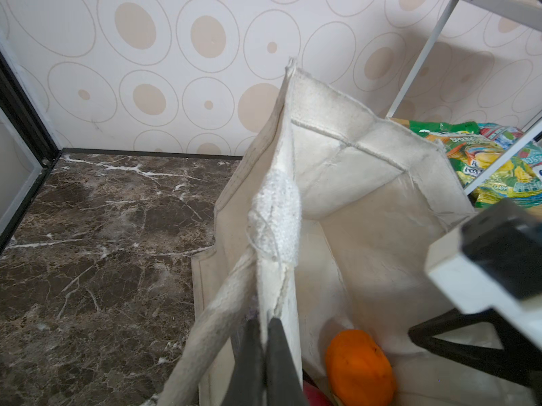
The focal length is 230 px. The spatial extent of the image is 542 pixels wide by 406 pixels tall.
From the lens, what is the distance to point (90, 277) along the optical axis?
0.308 metres

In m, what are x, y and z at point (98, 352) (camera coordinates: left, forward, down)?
(0.206, 0.261, 0.166)

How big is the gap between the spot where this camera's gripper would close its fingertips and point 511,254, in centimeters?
11.2

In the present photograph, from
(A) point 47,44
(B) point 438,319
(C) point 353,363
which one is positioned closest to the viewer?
(B) point 438,319

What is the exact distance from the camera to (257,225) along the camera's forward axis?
9.4 cm

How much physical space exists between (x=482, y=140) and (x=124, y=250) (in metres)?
0.565

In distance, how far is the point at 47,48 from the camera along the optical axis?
348mm

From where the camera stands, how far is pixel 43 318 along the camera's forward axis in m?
0.269

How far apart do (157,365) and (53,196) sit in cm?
32.1

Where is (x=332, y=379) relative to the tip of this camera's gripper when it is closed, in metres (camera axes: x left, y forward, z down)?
(-0.066, 0.138, 0.116)

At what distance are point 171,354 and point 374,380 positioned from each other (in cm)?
23.0

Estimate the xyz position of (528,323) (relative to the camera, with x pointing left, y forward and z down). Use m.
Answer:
(-0.113, 0.104, 0.049)

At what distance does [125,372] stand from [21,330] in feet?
0.446

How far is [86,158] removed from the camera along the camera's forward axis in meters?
0.433

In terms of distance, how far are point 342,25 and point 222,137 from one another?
12.03 inches

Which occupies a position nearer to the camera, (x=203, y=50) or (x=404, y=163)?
(x=404, y=163)

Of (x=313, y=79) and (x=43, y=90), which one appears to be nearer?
(x=313, y=79)

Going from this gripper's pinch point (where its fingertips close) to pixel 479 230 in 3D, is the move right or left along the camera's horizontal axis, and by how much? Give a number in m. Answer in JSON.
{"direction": "right", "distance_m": 0.103}

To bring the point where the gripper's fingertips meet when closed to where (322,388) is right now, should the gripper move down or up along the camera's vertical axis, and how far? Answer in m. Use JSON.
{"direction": "down", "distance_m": 0.140}

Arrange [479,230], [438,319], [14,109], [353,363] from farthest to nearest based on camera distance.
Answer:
[14,109], [353,363], [438,319], [479,230]

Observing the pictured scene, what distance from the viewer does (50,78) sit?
0.376 m

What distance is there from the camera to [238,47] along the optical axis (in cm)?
40.0

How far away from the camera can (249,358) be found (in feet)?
0.231

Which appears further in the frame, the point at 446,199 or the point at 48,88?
the point at 48,88

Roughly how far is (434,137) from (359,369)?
319 millimetres

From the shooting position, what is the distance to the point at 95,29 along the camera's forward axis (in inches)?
13.50

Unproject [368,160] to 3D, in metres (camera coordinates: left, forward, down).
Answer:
(-0.085, 0.203, -0.035)
